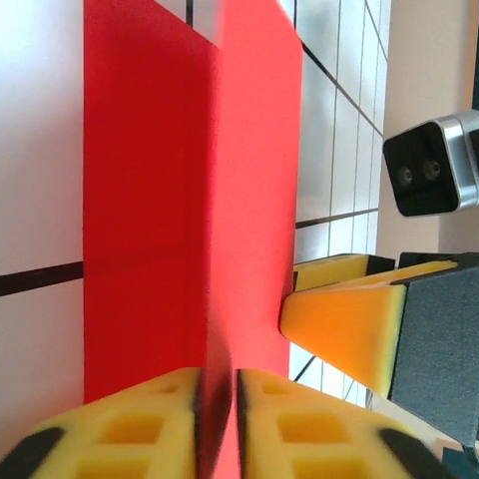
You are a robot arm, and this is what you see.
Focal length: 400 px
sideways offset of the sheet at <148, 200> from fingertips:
Left by 20 mm.
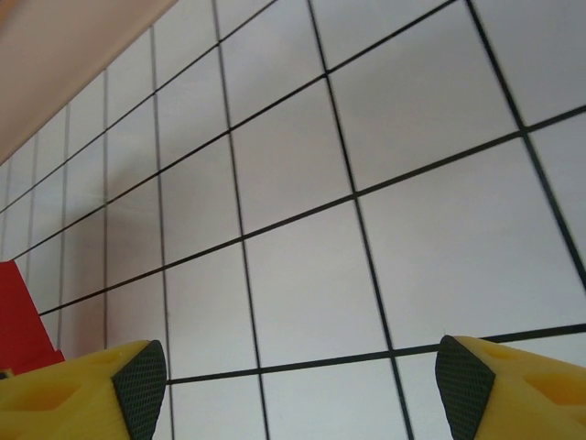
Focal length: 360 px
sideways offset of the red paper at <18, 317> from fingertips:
Left by 257 mm.
